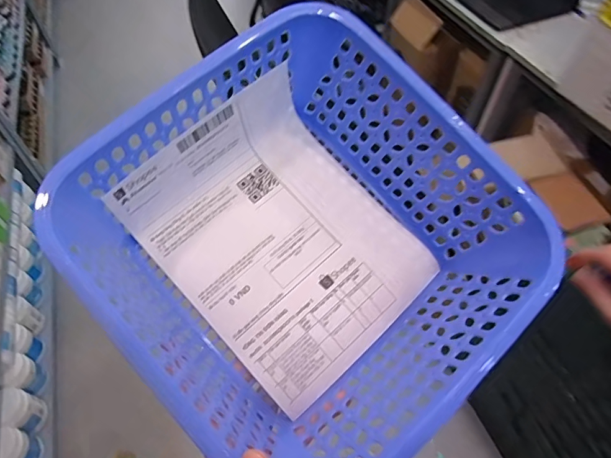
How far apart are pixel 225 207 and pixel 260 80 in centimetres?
8.8

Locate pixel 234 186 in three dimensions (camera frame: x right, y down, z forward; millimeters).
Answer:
(-51, -30, 300)

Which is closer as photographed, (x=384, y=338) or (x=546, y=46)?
(x=384, y=338)

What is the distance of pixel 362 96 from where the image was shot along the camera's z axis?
0.934 feet

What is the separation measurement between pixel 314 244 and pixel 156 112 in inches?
5.29

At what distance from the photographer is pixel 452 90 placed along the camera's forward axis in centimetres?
151.8

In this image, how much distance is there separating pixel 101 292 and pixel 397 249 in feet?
0.638

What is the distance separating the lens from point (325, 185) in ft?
1.022

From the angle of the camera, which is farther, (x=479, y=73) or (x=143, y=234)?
(x=479, y=73)

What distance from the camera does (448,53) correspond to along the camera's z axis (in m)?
1.490

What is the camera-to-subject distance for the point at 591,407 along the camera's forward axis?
33.52 inches

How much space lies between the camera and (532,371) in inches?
38.33

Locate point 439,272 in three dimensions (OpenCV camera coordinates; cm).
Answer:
(9.6, 3.2, 31.4)

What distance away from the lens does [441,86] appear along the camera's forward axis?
1534mm

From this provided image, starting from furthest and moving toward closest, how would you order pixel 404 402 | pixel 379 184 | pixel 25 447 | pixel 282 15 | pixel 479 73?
pixel 479 73 > pixel 25 447 > pixel 379 184 > pixel 282 15 > pixel 404 402

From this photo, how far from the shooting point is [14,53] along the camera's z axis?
177.0cm

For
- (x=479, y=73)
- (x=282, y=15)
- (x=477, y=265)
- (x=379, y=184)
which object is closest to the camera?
(x=282, y=15)

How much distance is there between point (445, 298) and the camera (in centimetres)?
29.1

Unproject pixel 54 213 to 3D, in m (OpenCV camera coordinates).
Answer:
(-0.125, -0.008, 0.200)

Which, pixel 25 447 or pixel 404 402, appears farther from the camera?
pixel 25 447

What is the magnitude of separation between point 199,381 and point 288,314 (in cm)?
7.6

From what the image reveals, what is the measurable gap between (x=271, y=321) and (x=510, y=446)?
121.4cm

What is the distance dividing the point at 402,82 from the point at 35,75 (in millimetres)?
2425
